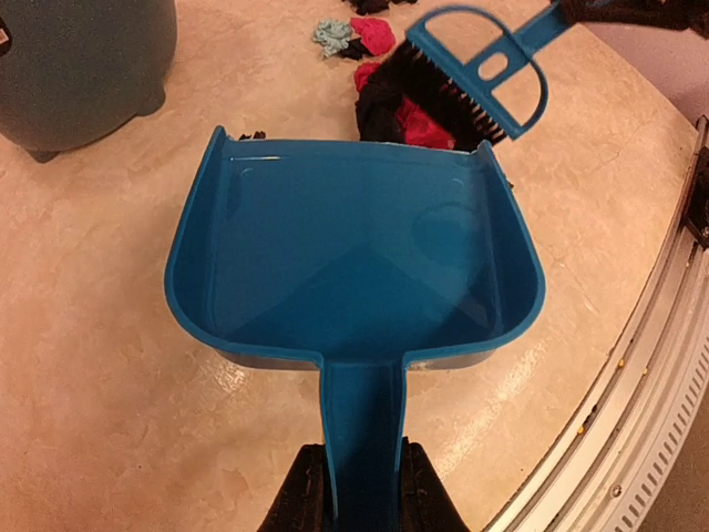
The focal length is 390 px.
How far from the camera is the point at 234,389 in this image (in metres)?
0.24

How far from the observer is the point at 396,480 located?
3.23 inches

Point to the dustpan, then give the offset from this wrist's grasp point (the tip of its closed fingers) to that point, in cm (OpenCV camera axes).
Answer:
(355, 244), offset (-0.1, -5.9, 4.6)

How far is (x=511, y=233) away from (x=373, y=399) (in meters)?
0.08

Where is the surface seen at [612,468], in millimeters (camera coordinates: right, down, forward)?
(203, 159, 234)

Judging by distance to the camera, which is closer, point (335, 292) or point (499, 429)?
point (335, 292)

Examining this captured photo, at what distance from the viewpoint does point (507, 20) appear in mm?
429

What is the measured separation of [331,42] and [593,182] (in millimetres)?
295

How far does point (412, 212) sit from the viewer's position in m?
0.15

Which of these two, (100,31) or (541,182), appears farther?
(541,182)

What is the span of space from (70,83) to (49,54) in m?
0.03

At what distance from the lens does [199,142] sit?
0.990 feet

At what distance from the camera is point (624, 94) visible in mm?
408

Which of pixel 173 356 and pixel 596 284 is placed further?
pixel 596 284

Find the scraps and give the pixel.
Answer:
(404,111)

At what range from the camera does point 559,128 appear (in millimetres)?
358

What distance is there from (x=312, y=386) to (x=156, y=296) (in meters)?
0.13

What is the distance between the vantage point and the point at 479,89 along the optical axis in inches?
8.62

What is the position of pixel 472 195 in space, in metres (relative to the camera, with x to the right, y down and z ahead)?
(0.047, -0.029, 0.152)
